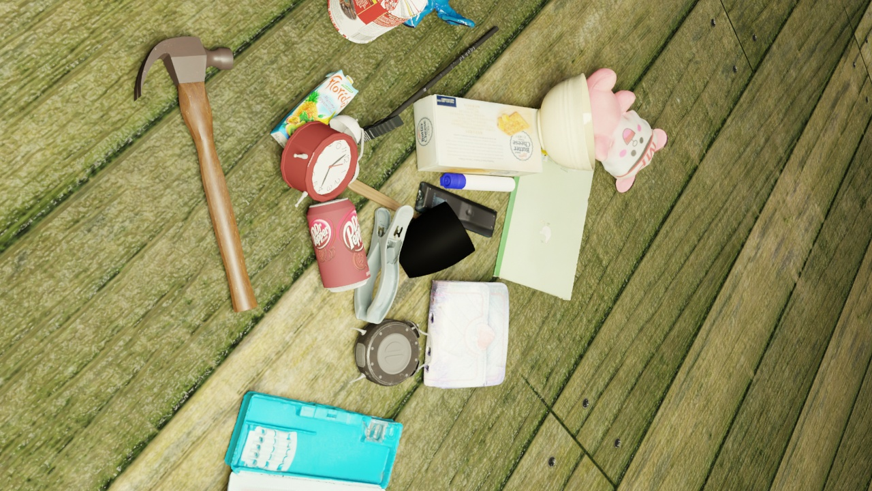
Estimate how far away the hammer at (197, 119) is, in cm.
73.6
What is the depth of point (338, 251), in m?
0.781
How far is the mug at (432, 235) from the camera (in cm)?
89.4
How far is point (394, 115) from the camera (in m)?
0.903
